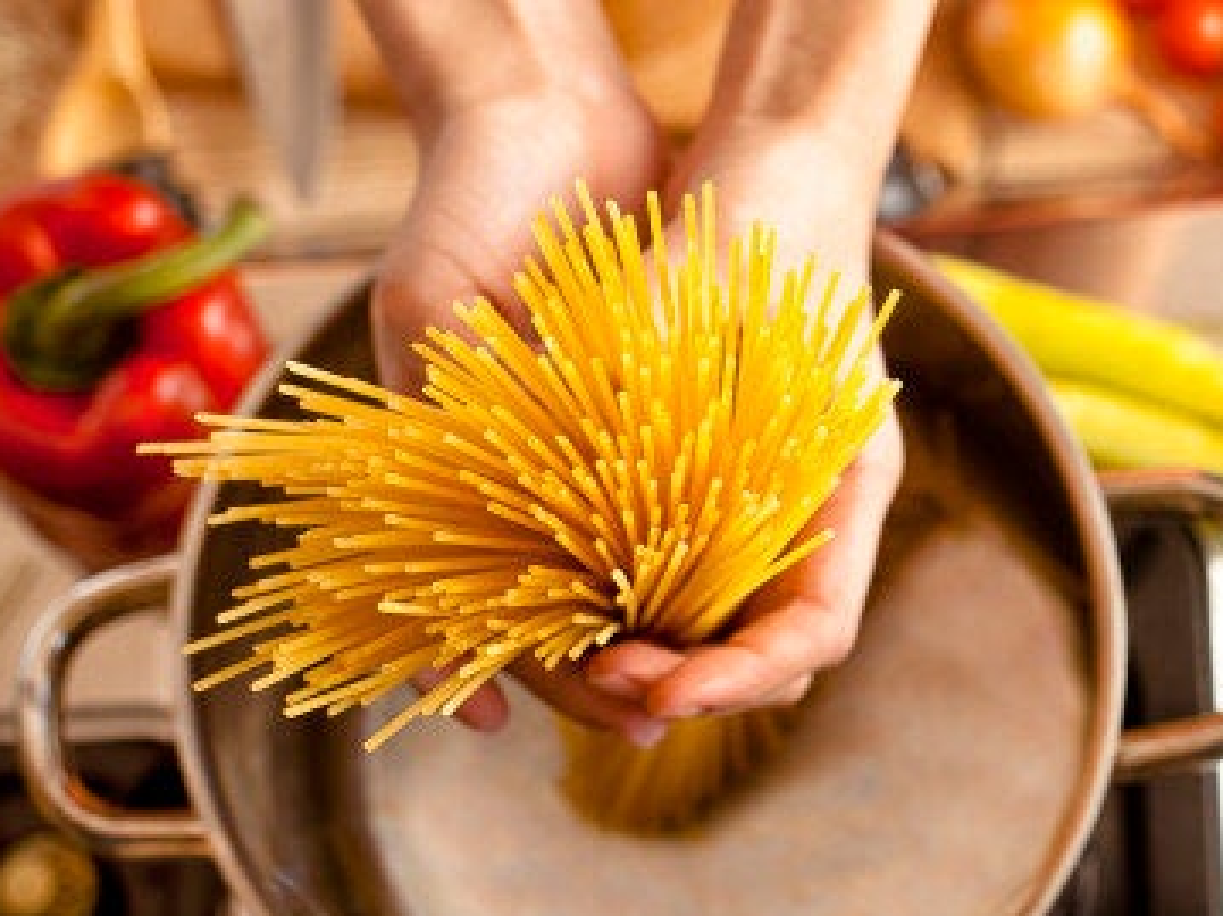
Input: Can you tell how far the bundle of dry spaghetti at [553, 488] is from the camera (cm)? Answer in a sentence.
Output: Relative to the camera, the bundle of dry spaghetti at [553, 488] sits at a depth of 69.5 cm.
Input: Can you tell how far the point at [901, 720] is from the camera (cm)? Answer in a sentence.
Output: Relative to the camera, the point at [901, 720] sits at a depth of 86.0 cm.
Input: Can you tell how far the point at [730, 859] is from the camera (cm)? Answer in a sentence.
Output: Relative to the camera, the point at [730, 859] sits at a depth of 85.3 cm.
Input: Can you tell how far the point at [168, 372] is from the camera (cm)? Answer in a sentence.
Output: Relative to the camera, the point at [168, 372] sits at a depth of 93.7 cm.
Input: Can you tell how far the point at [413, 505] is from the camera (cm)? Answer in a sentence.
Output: Relative to the camera, the point at [413, 505] sits at a depth of 70.3 cm.
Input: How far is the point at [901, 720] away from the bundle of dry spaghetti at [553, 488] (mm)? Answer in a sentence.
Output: The 3D distance between the point at [901, 720] and the bundle of dry spaghetti at [553, 488] comes to 190 mm.
